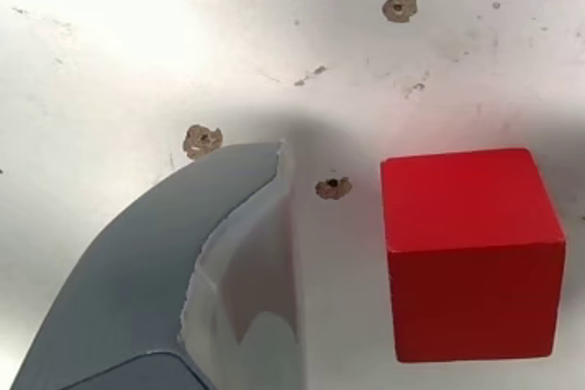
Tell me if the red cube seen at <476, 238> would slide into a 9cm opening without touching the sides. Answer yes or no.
Yes

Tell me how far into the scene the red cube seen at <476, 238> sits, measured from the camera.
Approx. 14.0cm

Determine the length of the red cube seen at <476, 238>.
Approx. 5.3cm

